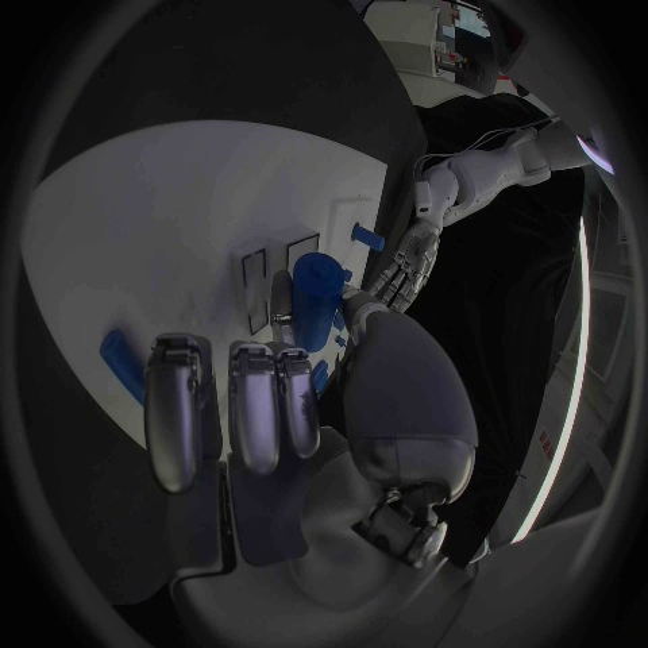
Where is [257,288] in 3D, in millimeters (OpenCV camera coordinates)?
(-46, -21, 127)

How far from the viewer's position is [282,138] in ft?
0.307

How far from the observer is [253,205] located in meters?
0.099

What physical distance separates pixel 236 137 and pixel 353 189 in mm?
147

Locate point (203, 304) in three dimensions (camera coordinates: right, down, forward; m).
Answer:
(-0.070, -0.009, 0.096)

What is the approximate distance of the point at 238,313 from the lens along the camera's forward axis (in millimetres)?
123

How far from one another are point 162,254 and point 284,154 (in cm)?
8.9

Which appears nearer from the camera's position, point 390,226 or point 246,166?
point 246,166

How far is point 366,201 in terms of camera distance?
0.224 metres

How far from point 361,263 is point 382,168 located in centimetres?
12.9

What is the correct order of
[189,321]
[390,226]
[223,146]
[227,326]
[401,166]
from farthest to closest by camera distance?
[390,226]
[401,166]
[227,326]
[189,321]
[223,146]

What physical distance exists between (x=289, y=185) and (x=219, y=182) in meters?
0.054

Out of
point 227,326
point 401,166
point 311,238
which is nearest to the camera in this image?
point 227,326

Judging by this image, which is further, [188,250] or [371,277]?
[371,277]

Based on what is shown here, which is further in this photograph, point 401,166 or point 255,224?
point 401,166

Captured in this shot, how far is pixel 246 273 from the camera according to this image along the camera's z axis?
0.115 m

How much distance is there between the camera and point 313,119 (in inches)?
4.09

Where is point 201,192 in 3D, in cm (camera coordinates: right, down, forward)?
(-5.9, -5.3, 7.1)

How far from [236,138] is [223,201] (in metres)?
0.030

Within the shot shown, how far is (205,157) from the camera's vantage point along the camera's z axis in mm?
64

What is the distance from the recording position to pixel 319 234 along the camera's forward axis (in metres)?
0.167

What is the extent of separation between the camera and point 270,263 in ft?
0.429
